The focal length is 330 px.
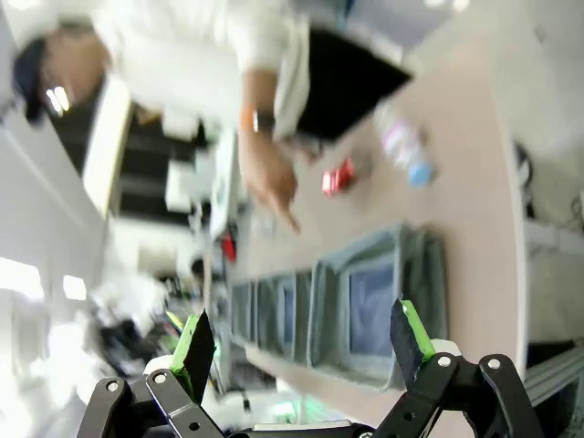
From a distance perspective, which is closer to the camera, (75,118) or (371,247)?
(371,247)

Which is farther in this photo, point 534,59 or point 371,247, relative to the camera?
point 534,59

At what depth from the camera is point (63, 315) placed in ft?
11.319

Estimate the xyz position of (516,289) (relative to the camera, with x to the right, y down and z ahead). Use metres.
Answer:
(0.260, 0.074, 0.318)

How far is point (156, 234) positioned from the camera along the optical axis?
6231 mm

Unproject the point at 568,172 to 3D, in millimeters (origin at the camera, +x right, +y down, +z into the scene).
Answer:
(995, -192, 885)

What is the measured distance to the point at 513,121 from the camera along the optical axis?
44.13 inches

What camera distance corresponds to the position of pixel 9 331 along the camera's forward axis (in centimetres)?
196.7

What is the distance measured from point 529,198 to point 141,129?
22.642 ft

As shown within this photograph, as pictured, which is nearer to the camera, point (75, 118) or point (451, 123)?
point (451, 123)

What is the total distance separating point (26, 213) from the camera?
7.943ft

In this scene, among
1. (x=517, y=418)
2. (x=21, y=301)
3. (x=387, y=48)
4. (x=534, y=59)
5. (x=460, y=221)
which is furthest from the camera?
(x=21, y=301)

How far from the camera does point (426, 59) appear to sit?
165.5cm

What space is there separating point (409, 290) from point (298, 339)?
0.344 metres

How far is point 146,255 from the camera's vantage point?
6.065 metres

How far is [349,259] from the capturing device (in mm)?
597

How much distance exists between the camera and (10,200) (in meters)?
2.066

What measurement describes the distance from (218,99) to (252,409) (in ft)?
3.394

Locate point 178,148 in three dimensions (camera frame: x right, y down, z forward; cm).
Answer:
(-231.0, -160.3, 654.5)

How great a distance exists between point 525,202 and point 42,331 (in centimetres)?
406.6

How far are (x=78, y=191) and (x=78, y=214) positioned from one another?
0.354 meters

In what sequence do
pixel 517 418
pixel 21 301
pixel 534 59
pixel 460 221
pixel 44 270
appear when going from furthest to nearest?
1. pixel 44 270
2. pixel 21 301
3. pixel 534 59
4. pixel 460 221
5. pixel 517 418

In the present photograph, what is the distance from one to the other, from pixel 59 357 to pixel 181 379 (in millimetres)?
4389
